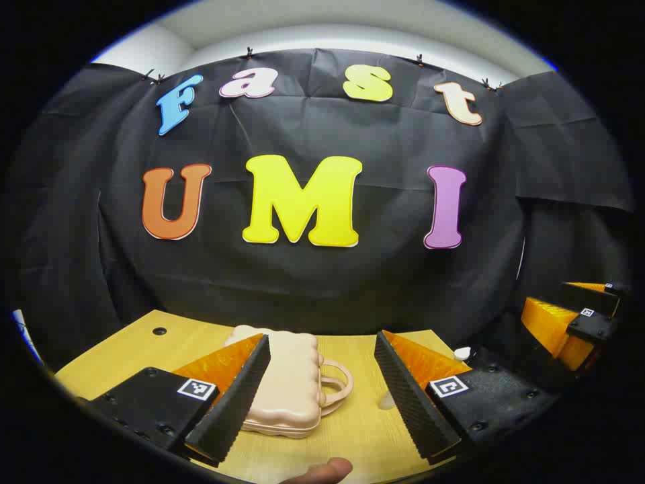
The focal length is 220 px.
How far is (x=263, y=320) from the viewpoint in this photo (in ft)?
2.046

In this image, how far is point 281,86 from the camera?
0.553 m

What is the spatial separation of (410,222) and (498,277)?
446 millimetres

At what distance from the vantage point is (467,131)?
0.549 meters

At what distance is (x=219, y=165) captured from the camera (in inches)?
22.75

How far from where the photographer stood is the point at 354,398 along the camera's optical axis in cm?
33.9

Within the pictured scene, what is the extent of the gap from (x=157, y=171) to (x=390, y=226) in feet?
2.774

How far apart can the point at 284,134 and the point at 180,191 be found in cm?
39.9

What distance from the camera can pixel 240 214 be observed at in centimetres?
58.4

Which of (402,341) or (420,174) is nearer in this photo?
(402,341)

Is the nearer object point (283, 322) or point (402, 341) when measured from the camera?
point (402, 341)

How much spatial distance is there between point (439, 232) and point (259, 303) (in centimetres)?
60.9

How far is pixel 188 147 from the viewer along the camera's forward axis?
1.874 feet

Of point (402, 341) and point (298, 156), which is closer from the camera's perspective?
point (402, 341)

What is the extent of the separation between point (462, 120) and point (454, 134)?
0.330 ft

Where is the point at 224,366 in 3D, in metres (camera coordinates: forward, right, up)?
(0.087, -0.053, -0.075)

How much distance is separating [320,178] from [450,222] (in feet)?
1.410

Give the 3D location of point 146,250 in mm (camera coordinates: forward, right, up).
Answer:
(574, -633, -32)

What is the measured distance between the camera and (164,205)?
22.70 inches

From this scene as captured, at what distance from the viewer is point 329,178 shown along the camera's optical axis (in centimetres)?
57.8

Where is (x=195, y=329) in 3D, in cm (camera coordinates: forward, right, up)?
(56.2, -42.6, -32.6)
